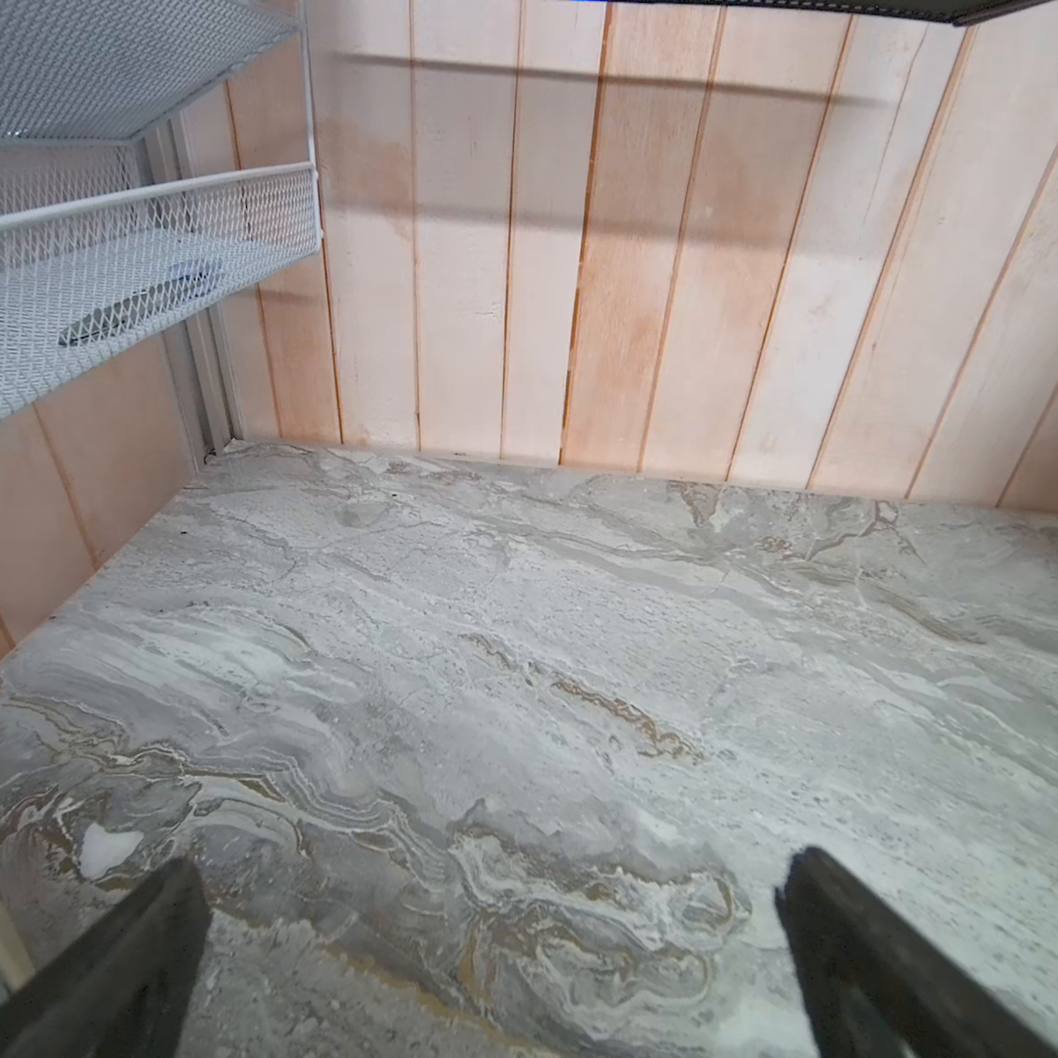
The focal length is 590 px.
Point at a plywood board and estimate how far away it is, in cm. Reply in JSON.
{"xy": [1026, 68], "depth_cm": 33.2}
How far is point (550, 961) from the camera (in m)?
0.188
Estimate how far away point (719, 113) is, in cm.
35.4
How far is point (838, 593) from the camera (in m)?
0.342
